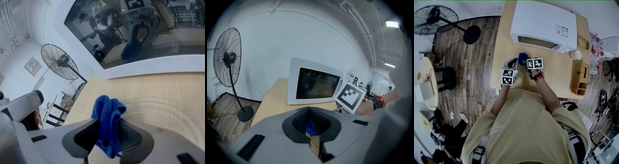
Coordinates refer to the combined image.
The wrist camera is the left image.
- the spot at (118, 53) or the bunched blue cloth at (107, 113) in front: bunched blue cloth at (107, 113)
- nearer to lens (the spot at (163, 113) / the spot at (121, 82)): spot at (163, 113)
- the bunched blue cloth at (107, 113)–the spot at (114, 97) distance (inches): 3.0
- camera range to the spot at (114, 97) (inches): 6.6
